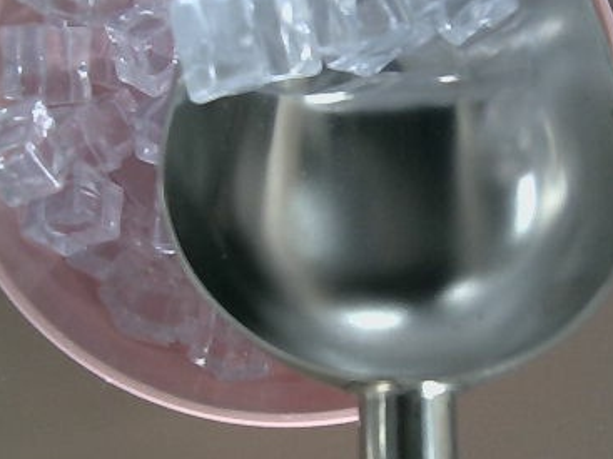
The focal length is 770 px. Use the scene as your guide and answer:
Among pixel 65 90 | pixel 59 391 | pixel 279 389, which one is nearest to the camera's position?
pixel 279 389

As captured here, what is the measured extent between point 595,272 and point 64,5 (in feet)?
0.649

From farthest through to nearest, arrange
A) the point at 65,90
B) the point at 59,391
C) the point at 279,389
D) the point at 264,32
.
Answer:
the point at 59,391, the point at 65,90, the point at 279,389, the point at 264,32

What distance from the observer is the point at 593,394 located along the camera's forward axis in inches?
11.77

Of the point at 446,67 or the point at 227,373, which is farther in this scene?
the point at 227,373

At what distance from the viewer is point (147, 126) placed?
0.894 feet

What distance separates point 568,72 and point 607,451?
195 mm

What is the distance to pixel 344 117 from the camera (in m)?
0.152

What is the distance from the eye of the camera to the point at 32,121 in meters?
0.247

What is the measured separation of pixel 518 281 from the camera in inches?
5.68

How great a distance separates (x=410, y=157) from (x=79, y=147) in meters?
0.147

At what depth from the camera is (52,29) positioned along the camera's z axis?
0.260 meters

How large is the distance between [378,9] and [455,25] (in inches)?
0.61

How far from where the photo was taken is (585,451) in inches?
11.55

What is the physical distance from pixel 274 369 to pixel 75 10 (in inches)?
5.41

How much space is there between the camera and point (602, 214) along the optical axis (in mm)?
146

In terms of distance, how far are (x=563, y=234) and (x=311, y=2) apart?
0.215 feet

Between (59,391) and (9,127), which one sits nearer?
(9,127)

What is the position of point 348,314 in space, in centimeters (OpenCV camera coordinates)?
(0.8, 1.6, 14.1)

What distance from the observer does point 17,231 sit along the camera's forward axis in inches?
9.39

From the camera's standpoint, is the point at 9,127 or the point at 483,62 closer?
the point at 483,62

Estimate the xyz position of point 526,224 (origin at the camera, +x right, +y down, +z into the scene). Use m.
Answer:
(0.043, -0.001, 0.147)

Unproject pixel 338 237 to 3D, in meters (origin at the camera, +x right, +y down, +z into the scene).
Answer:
(0.006, 0.002, 0.147)
